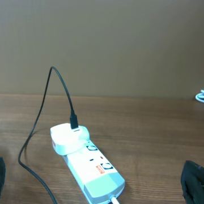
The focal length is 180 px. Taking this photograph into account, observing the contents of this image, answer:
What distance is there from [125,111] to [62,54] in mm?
274

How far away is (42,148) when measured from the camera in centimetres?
38.6

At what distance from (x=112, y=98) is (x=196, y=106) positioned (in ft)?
0.869

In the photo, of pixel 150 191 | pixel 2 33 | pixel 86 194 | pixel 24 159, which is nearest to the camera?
pixel 86 194

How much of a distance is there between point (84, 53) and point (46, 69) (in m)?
0.141

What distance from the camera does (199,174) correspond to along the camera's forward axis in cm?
8.2

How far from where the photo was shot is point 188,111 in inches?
22.08

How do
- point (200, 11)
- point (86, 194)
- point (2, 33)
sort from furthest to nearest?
point (2, 33)
point (200, 11)
point (86, 194)

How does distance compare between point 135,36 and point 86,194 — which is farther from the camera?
point 135,36

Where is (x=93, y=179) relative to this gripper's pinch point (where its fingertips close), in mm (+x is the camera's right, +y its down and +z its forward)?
(-9, 88, 195)

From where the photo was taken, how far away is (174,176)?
33.4 centimetres

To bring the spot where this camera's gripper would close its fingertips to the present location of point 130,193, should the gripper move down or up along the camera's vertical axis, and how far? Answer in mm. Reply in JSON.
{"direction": "down", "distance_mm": 113}

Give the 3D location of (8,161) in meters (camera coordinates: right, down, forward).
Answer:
(-0.184, 0.116, 0.350)

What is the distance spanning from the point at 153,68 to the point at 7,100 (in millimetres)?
496

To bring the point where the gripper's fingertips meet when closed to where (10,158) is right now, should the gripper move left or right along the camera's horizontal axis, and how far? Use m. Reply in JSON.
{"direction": "left", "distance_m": 0.178}

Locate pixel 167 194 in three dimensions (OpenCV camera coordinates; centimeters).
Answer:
(10.5, 14.8, 29.9)

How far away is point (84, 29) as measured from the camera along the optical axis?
0.556 meters

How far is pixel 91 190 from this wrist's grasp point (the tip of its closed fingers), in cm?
20.1

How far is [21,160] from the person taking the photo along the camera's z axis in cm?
35.3

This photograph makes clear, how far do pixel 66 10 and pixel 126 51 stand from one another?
220 millimetres

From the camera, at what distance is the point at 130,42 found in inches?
22.45

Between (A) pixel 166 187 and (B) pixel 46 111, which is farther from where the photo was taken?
(B) pixel 46 111

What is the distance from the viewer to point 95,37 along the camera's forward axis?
22.30 inches

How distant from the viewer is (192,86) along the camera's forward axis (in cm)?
62.9

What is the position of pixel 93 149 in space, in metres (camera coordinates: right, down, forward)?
(-0.016, 0.092, 0.355)

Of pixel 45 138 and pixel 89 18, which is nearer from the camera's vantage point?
pixel 45 138

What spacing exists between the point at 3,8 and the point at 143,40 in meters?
0.432
